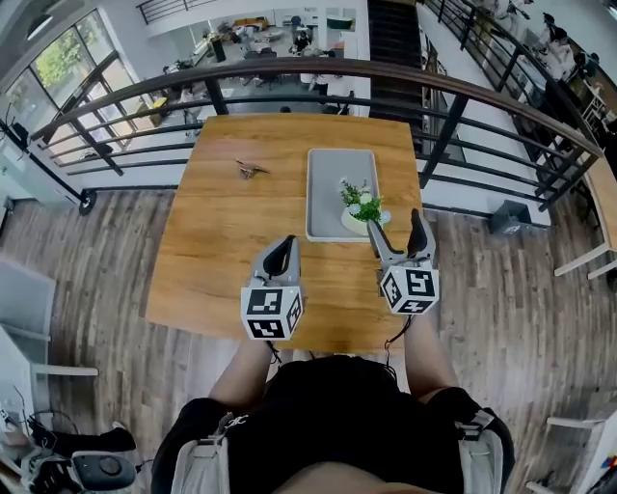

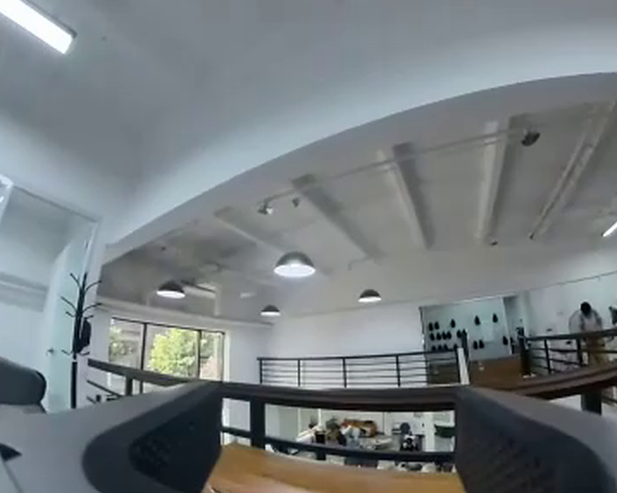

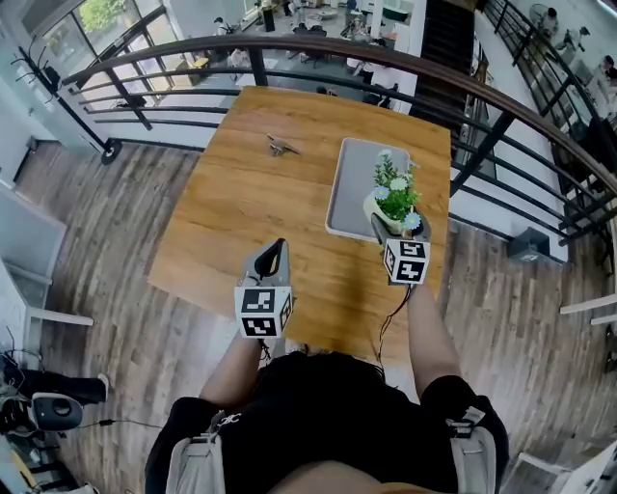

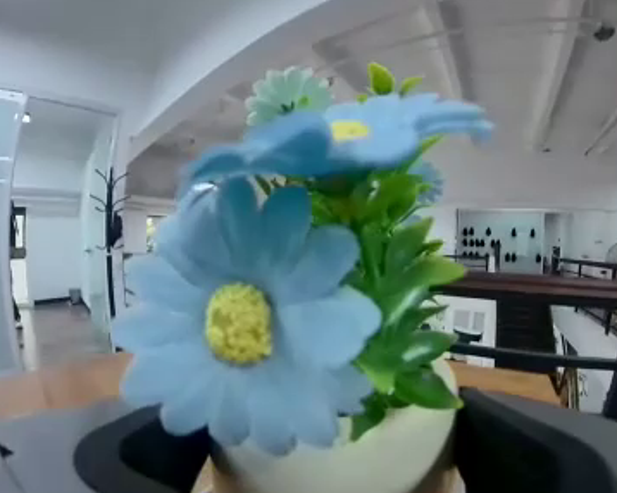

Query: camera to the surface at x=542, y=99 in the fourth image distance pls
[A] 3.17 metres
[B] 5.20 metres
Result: [A] 3.17 metres
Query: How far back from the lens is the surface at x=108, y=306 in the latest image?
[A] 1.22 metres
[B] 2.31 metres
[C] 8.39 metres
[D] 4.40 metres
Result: [B] 2.31 metres
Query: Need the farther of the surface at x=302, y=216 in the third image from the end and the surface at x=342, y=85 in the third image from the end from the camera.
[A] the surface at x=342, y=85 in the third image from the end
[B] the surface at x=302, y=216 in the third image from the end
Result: [B] the surface at x=302, y=216 in the third image from the end
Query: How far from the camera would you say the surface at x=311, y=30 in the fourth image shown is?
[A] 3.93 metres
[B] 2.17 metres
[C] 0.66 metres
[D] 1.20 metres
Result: [D] 1.20 metres
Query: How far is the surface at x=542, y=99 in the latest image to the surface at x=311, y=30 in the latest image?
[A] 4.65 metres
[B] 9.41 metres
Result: [A] 4.65 metres
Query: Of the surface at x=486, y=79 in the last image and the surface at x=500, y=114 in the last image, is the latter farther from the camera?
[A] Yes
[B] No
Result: [A] Yes
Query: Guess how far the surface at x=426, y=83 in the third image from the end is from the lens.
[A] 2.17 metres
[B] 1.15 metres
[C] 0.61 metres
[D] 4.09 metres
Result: [B] 1.15 metres
